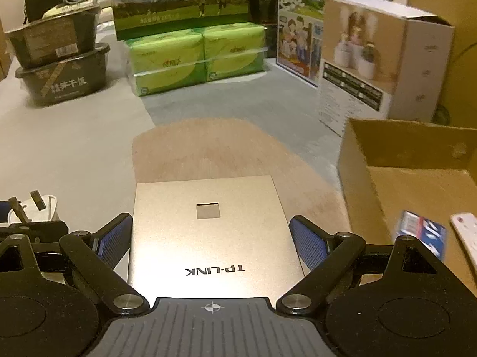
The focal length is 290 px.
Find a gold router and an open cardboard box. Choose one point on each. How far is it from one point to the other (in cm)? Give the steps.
Gold router: pixel (212, 222), depth ≈ 13.1 cm
Open cardboard box: pixel (416, 180), depth ≈ 27.4 cm
Offset across the image ≈ 24.0 cm
Depth offset = 27.4 - 13.1 = 14.3 cm
Distance = √(offset across the image² + depth offset²) = √(24.0² + 14.3²) = 27.9 cm
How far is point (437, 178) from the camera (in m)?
0.27
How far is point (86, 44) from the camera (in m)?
0.49
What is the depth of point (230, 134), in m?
0.38
